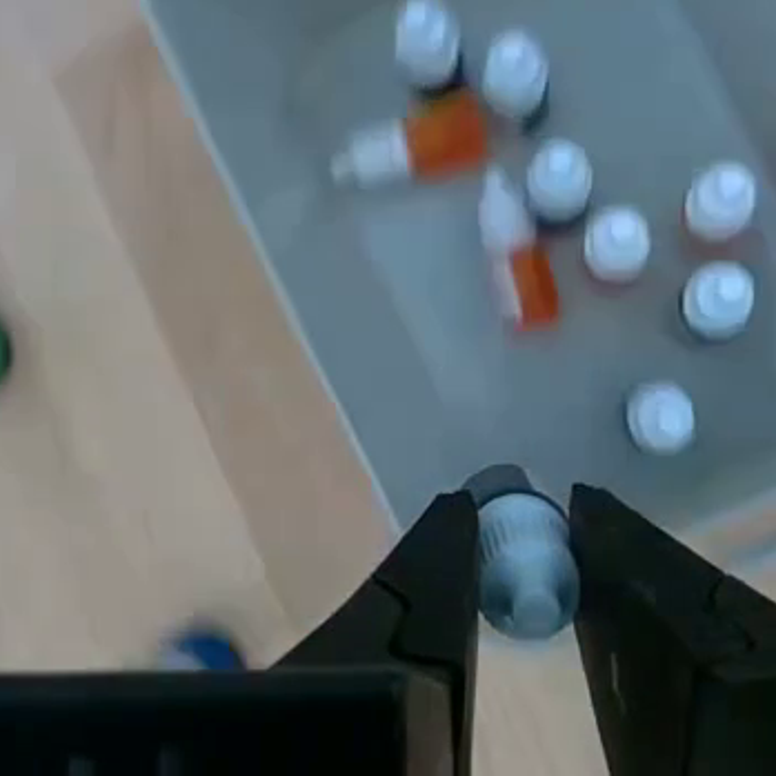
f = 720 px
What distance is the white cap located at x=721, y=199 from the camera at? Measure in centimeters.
20.6cm
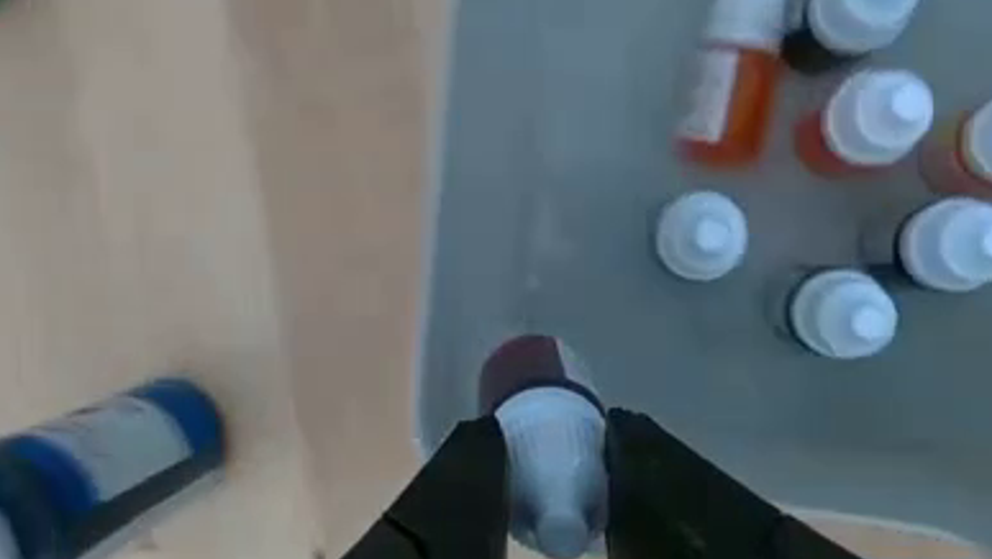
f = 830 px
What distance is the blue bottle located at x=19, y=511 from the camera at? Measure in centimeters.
15.5cm
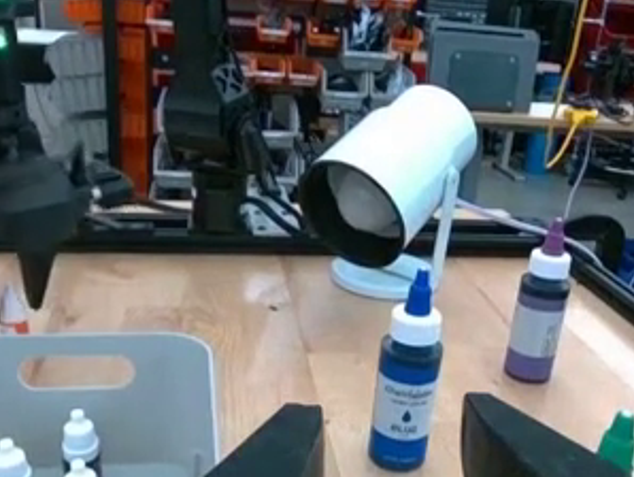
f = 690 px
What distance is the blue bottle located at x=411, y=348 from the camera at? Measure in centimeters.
35.5cm
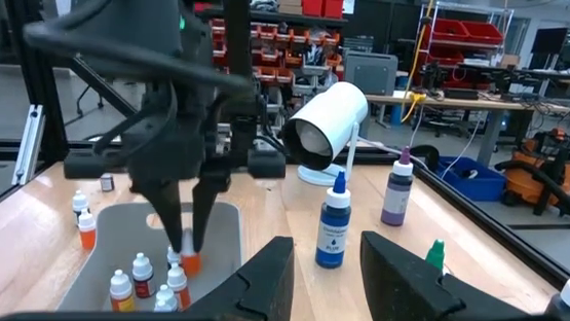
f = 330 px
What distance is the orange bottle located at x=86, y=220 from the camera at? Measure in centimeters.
37.3cm
